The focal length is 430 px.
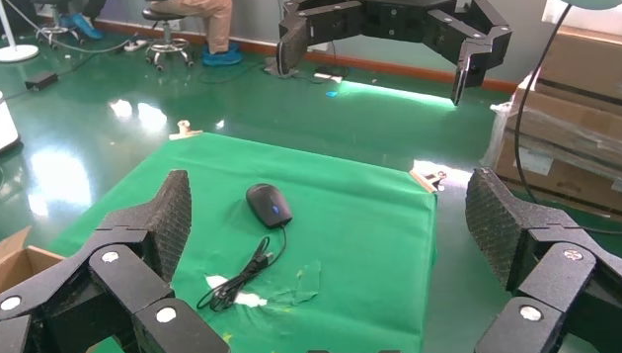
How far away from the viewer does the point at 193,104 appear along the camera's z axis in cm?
282.4

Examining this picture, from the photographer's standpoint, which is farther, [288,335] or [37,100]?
[37,100]

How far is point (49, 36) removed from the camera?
3722 mm

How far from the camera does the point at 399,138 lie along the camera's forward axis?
252.1 centimetres

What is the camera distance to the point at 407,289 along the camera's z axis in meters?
0.645

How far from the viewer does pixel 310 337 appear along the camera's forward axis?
1.873 ft

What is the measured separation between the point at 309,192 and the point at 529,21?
252.1 cm

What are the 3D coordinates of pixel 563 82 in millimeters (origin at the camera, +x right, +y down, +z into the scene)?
(1052, -392, 1785)

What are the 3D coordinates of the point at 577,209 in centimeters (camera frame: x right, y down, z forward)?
(122.5, 14.9, 199.5)

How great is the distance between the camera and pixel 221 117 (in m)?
2.683

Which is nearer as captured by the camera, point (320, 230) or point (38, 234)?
point (320, 230)

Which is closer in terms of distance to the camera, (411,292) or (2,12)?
(411,292)

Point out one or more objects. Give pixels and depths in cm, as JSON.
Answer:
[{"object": "mouse", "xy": [269, 205], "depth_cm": 74.7}]

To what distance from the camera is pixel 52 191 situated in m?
2.031

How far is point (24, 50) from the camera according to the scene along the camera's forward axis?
3.474 m

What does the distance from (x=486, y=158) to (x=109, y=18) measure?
11.768ft

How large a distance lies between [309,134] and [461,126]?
3.115ft

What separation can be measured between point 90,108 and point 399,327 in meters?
2.739
